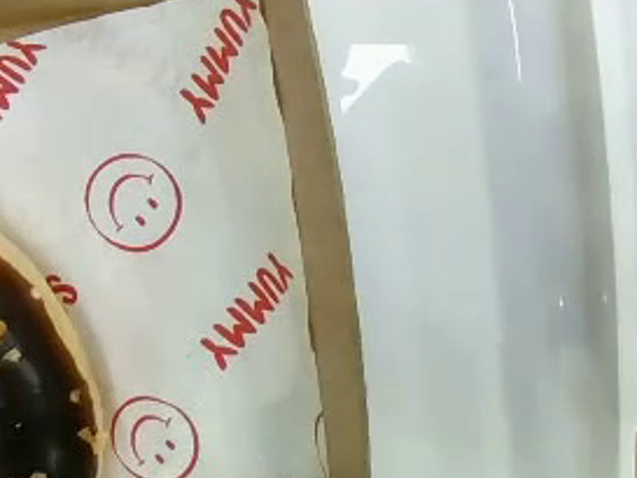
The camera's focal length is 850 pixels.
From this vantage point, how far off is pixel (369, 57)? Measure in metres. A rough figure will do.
0.14
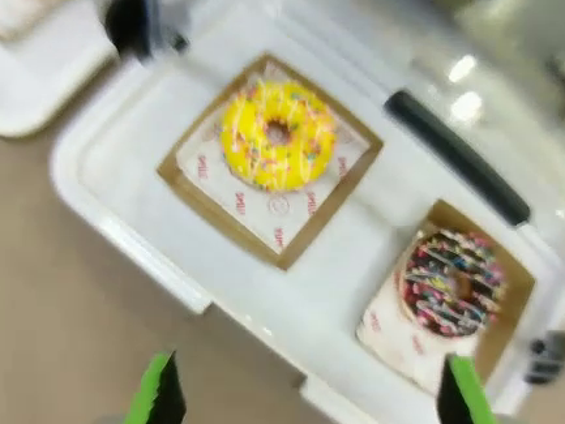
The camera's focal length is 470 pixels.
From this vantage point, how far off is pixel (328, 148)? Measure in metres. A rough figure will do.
0.38
